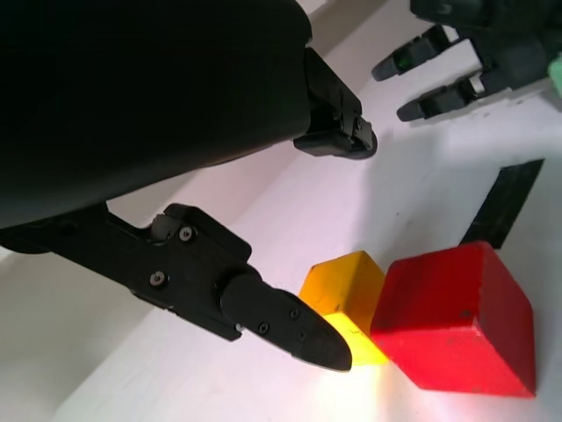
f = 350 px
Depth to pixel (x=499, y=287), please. The distance from the camera to pixel (x=499, y=287) is 14.8 cm.
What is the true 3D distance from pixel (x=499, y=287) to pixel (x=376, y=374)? The 3D distance between pixel (x=499, y=287) and pixel (x=376, y=374) comes to 9.3 cm.
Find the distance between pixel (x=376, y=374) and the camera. From the lens, pixel (x=376, y=374) is about 20.2 cm away.
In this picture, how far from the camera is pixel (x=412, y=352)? The camera's distance to pixel (x=412, y=352) comes out to 15.3 cm.
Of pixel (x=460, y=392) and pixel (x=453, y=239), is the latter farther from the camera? Yes
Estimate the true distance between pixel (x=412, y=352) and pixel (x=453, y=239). The straight-line distance between pixel (x=412, y=352) and pixel (x=453, y=239) is 11.3 cm.
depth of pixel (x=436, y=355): The estimated depth of pixel (x=436, y=355) from the camera is 14.7 cm.
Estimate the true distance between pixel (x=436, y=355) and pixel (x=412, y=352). The direct distance between pixel (x=436, y=355) and pixel (x=412, y=352) works out to 1.0 cm.
